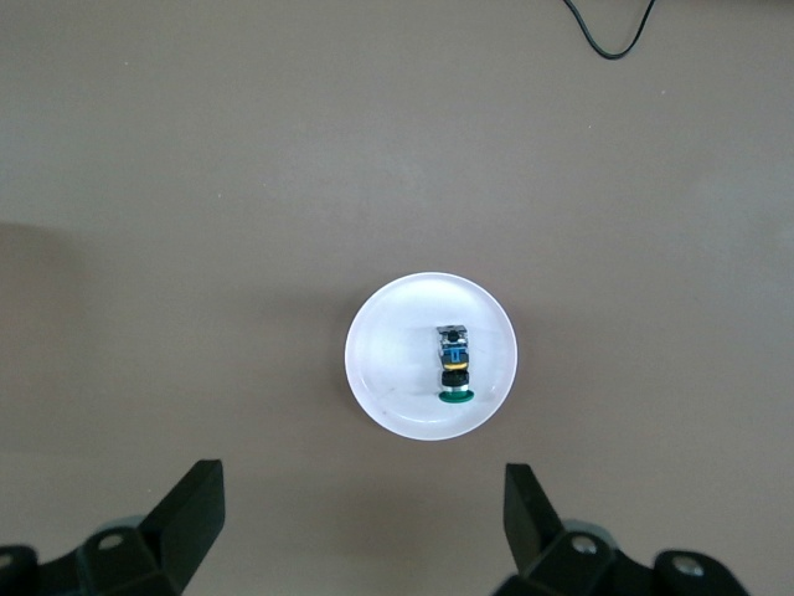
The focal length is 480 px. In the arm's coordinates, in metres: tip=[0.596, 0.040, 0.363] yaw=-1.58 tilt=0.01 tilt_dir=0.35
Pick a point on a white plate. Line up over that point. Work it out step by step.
White plate: pixel (392, 363)
Going straight down, the gripper lands at: (388, 320)
Offset right in the image ≈ 0.003 m
Offset up in the image ≈ -0.048 m
Image right, in the arm's axes = (cos(yaw), sin(yaw)) = (cos(-1.58), sin(-1.58)) = (-0.009, -1.000)
Image up, in the arm's axes = (-sin(yaw), cos(yaw)) = (1.000, -0.009)
Move = offset right · image right + offset up · image up = 0.003 · (-0.009, -1.000) + (-0.048) · (1.000, -0.009) = (-0.048, -0.003) m
Target = tip + move = (0.596, 0.040) + (-0.048, -0.003) = (0.548, 0.037) m
Distance to move = √((-0.048)² + (-0.003)²) = 0.048 m
Lined up before the move (within 0.02 m)? 0.048 ≥ 0.02, so no
